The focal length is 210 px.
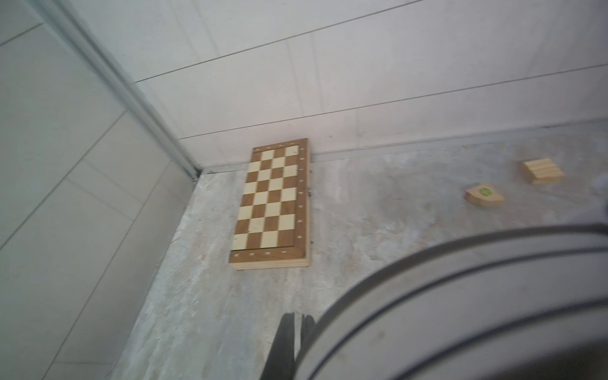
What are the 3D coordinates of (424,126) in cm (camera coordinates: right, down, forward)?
(24.0, -12.9, 39.0)

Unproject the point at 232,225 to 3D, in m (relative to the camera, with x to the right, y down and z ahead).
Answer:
(-0.115, 0.041, 0.398)

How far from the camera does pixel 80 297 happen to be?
0.328 meters

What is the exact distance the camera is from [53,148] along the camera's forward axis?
309mm

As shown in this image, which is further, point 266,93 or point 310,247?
point 266,93

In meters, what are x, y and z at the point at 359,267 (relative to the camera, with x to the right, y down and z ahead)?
(0.092, 0.086, 0.298)

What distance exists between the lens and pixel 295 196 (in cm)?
35.7

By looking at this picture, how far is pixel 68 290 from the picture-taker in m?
0.315

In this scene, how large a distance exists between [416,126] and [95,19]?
54.2cm

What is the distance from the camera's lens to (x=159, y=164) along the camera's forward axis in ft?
1.532

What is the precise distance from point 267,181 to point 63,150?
1.009 feet

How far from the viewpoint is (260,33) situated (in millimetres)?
308

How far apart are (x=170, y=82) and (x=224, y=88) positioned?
0.098m

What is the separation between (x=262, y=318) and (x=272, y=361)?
0.251m

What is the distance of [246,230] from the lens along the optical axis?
1.131 feet

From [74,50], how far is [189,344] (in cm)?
45.0

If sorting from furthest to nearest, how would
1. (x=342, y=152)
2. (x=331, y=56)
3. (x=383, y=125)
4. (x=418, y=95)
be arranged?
(x=342, y=152)
(x=383, y=125)
(x=418, y=95)
(x=331, y=56)

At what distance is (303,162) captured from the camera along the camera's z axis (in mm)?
396

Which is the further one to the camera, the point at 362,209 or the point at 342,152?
the point at 342,152

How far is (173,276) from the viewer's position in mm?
370

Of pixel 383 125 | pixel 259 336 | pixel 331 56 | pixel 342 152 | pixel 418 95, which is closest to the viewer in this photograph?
pixel 259 336

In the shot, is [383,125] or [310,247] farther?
[383,125]

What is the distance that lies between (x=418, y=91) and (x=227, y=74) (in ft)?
1.040
